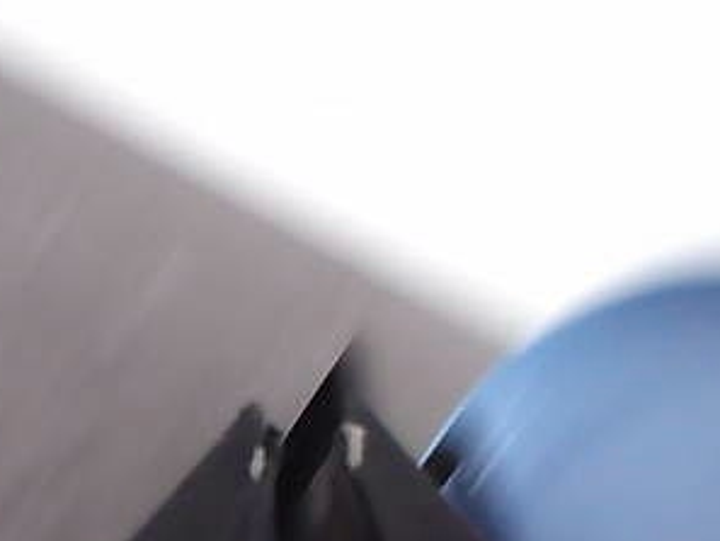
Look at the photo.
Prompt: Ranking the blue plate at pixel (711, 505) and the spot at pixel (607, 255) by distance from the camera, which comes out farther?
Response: spot at pixel (607, 255)

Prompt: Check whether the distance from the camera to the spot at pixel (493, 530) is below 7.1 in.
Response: Nope

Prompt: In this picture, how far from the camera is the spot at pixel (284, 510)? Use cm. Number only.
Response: 40.5

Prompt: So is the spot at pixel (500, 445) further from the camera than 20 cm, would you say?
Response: Yep

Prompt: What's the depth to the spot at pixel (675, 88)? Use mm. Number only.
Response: 691

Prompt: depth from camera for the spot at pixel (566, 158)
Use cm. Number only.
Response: 72.4

